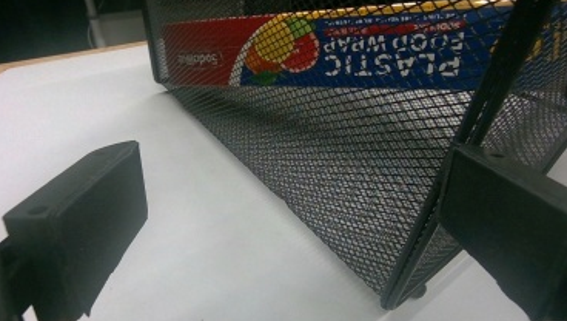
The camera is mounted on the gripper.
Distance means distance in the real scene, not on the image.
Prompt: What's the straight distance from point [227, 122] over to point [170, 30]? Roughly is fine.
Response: About 11 cm

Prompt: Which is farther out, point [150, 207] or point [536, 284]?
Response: Point [150, 207]

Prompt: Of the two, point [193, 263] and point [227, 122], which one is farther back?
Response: Point [227, 122]

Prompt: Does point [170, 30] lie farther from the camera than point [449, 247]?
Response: Yep

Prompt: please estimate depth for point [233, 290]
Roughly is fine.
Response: About 18 cm

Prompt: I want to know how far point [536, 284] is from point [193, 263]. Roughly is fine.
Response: About 16 cm

